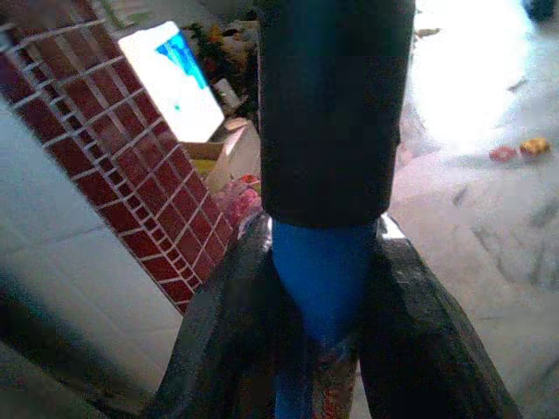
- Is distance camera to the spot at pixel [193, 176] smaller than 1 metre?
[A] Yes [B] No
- A
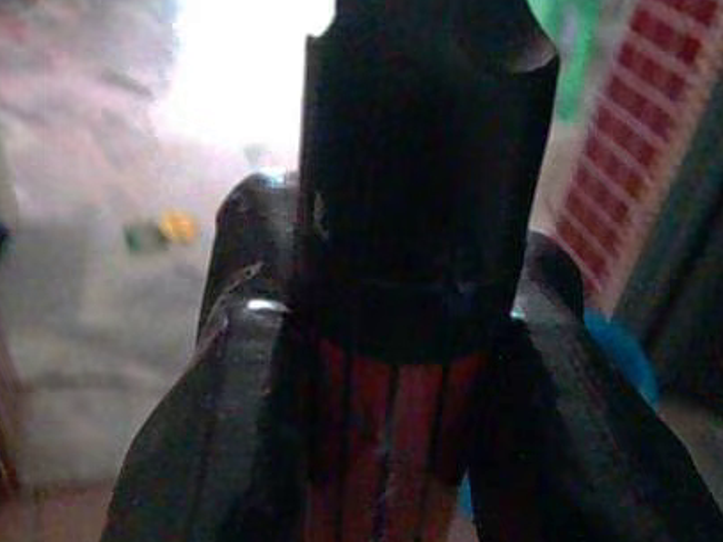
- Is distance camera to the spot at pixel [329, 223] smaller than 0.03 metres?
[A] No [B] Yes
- A
